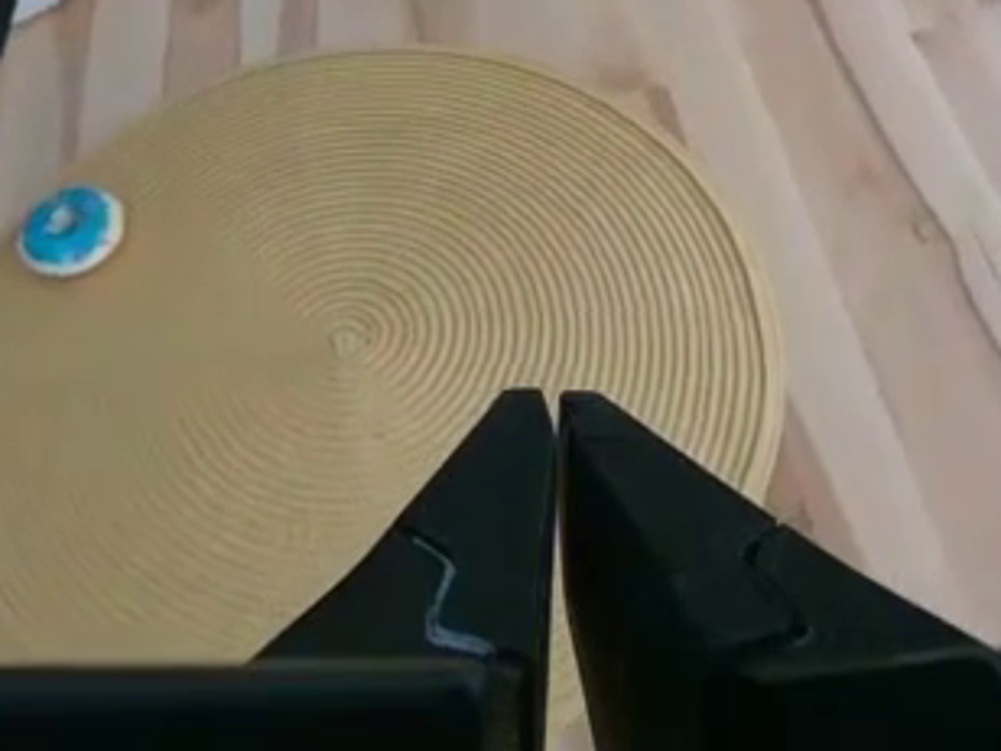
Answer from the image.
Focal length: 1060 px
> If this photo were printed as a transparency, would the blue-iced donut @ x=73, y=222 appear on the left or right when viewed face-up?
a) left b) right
a) left
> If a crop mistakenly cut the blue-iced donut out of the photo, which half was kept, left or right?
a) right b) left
a) right
